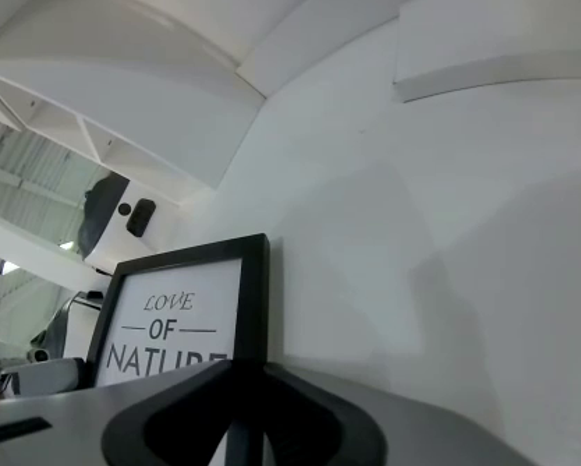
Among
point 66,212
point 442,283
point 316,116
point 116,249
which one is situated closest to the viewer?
point 442,283

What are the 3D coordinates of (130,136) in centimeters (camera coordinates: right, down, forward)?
(-22.5, -15.1, 24.6)

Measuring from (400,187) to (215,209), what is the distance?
24.6 centimetres

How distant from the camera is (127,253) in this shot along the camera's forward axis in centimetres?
70.3

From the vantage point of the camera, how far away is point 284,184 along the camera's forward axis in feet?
0.612

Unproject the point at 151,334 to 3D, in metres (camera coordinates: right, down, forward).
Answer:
(-0.092, 0.067, 0.111)

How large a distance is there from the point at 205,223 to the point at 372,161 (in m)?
0.241

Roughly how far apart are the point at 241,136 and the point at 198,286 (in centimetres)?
32.2

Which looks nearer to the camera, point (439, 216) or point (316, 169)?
point (439, 216)

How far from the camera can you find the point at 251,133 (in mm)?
352

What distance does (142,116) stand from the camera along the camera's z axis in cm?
25.6

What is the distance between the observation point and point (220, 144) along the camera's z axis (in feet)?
1.116

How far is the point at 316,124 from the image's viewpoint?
19.8 centimetres

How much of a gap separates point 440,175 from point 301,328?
0.102 metres

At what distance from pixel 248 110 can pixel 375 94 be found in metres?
0.286

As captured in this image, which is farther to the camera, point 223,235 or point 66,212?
point 66,212

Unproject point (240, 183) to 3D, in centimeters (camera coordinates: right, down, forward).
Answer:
(-6.4, -6.6, 27.0)

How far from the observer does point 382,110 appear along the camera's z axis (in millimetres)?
143

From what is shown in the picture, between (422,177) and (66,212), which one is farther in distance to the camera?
(66,212)

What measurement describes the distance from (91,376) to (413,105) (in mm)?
297

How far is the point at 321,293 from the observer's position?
10.8 cm

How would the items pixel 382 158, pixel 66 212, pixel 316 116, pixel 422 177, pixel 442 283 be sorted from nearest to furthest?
pixel 442 283 < pixel 422 177 < pixel 382 158 < pixel 316 116 < pixel 66 212

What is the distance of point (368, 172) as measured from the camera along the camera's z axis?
0.126 meters
